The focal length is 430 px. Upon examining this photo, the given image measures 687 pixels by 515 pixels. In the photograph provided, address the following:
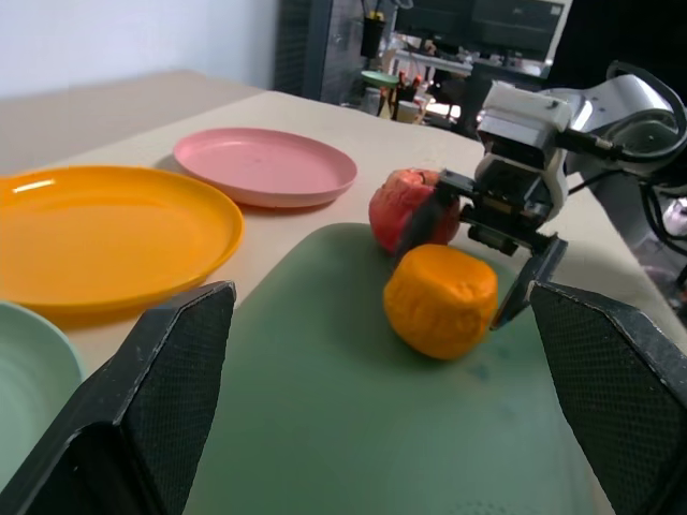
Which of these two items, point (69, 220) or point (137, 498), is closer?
point (137, 498)

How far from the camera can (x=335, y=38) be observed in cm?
112.9

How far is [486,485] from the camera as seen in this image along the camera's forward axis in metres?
0.194

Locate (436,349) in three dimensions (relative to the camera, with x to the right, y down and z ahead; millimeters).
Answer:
(53, 52, 243)

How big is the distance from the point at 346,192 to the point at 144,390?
41.7cm

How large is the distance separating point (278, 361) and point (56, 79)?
1.973 feet

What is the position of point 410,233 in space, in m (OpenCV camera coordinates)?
(0.048, -0.019, 0.303)

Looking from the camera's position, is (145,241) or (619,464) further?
(145,241)

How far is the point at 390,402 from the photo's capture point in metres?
0.226

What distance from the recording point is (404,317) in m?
0.242

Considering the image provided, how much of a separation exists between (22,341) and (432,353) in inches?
8.42

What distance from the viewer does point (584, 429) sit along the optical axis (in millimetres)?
79

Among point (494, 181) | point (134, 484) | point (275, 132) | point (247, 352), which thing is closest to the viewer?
point (134, 484)

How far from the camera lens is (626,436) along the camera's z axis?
2.68 inches

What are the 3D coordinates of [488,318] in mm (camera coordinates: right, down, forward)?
(83, 34, 241)

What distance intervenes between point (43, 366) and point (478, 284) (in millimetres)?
224

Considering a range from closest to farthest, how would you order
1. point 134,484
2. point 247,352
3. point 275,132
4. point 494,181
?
point 134,484
point 247,352
point 494,181
point 275,132

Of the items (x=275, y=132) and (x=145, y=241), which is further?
(x=275, y=132)

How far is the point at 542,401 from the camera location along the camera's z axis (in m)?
0.245

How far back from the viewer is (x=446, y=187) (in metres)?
0.301

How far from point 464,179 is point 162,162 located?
31.5 centimetres

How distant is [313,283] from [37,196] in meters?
0.230

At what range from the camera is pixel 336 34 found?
113.1 centimetres
